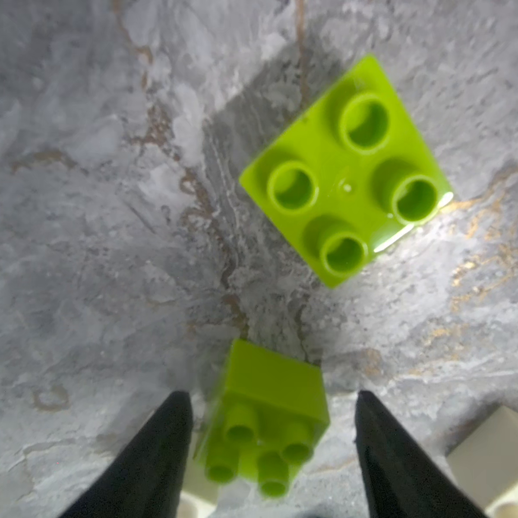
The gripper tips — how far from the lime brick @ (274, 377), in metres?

It measures 0.019 metres.

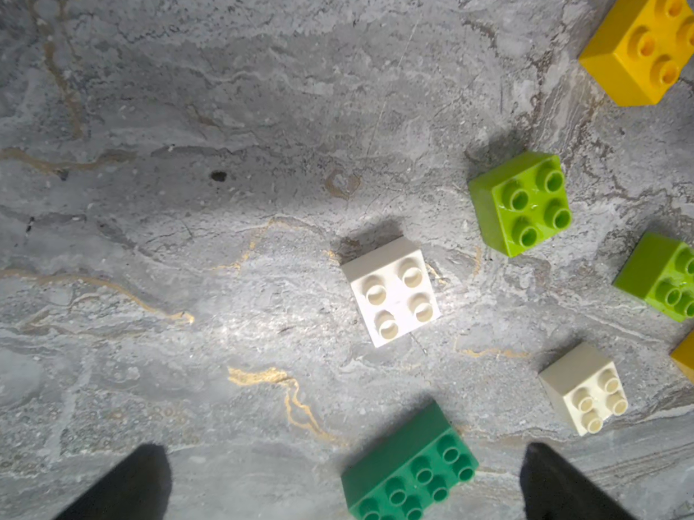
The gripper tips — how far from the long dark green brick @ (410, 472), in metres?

It measures 0.109 metres.

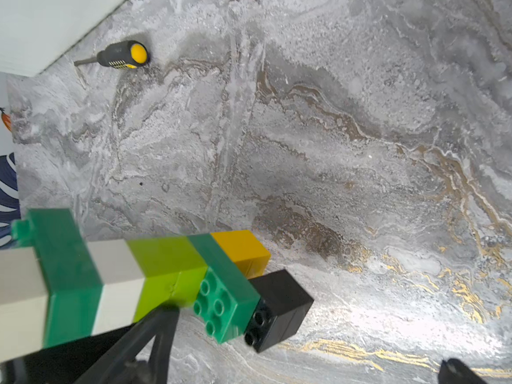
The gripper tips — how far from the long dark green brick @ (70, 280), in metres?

It measures 0.110 metres.

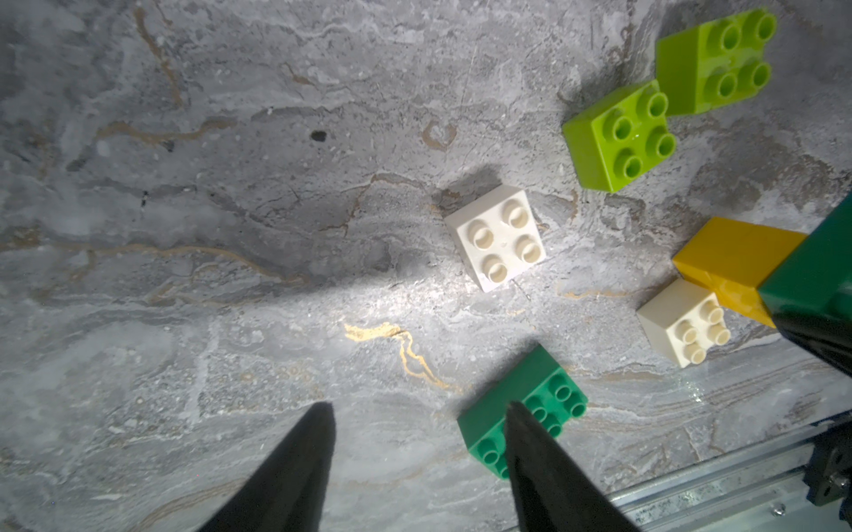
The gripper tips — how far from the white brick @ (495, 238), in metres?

It measures 0.071 metres.

